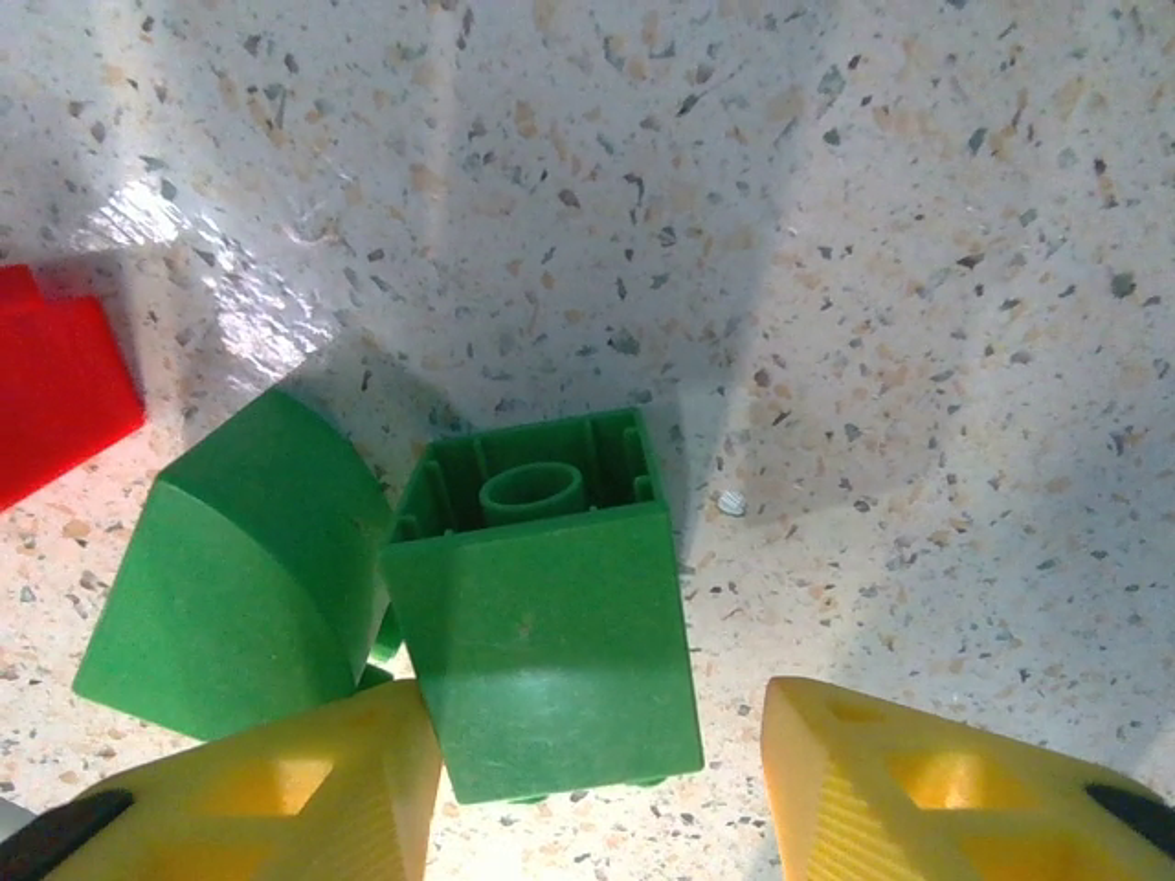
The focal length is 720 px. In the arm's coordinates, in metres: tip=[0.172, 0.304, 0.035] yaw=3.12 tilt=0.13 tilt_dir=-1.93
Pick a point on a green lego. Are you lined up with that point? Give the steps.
Green lego: pixel (533, 560)
Spot straight below the gripper: (600, 714)
Gap right in the image ≈ -0.008 m
Gap up in the image ≈ 0.027 m
Image right, in the arm's axes = (cos(yaw), sin(yaw)) = (cos(3.12), sin(3.12)) = (-1.000, 0.022)
Image up, in the arm's axes = (-sin(yaw), cos(yaw)) = (-0.022, -1.000)
Move = gap right × image right + gap up × image up = -0.008 × (-1.000, 0.022) + 0.027 × (-0.022, -1.000) = (0.007, -0.027) m
Goal = tip + move = (0.172, 0.304) + (0.007, -0.027) = (0.179, 0.277) m
Length of the move = √(0.007² + (-0.027)²) = 0.028 m
Lined up (within 0.02 m)? 0.028 ≥ 0.02, so no
